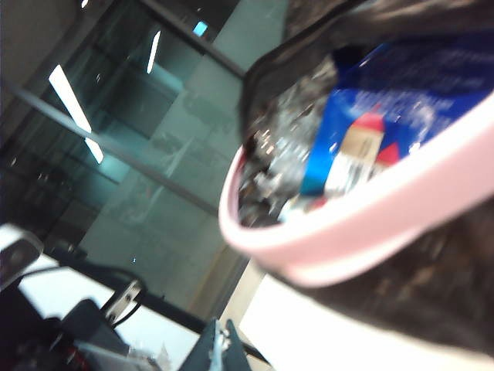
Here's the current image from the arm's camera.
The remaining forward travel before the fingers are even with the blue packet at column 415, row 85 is 70mm.
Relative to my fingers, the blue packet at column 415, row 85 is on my right.
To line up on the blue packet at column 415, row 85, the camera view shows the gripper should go up.
